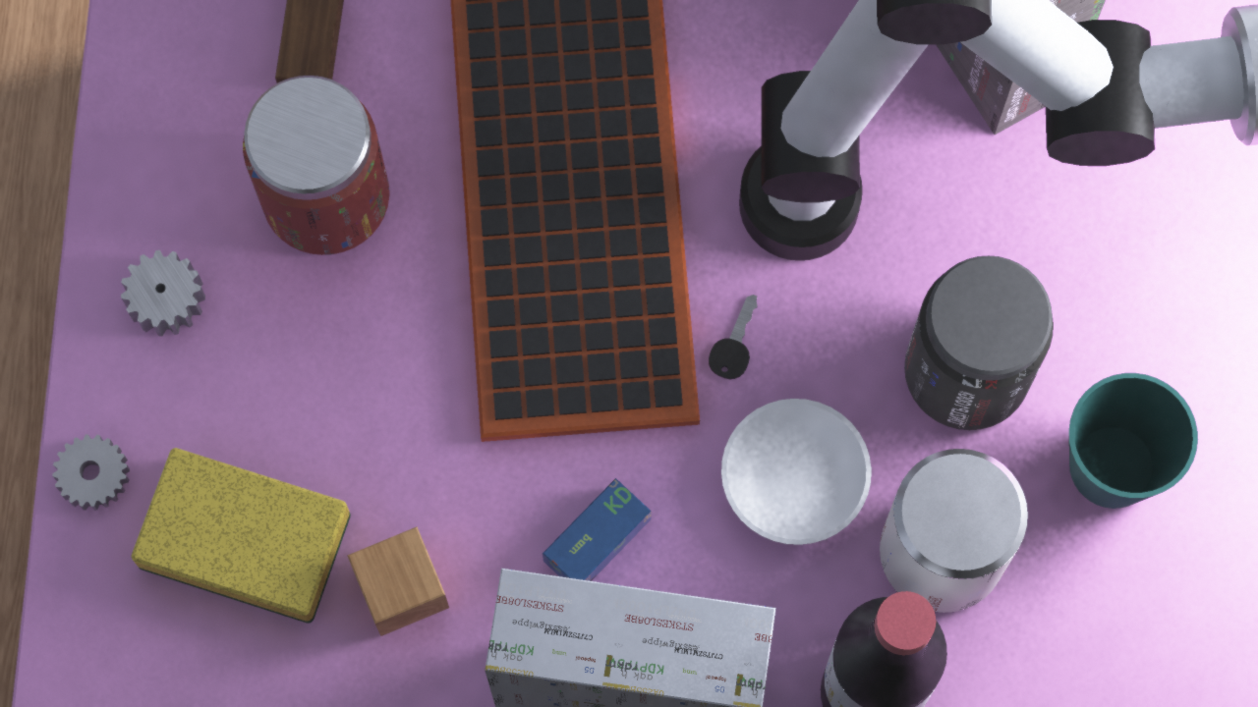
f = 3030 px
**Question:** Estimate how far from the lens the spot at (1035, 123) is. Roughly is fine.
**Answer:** 185 centimeters.

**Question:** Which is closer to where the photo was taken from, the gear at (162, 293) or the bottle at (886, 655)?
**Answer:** The bottle.

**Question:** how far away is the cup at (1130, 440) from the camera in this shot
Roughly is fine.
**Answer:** 179 centimeters.

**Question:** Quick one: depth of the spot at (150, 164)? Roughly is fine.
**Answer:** 184 centimeters.

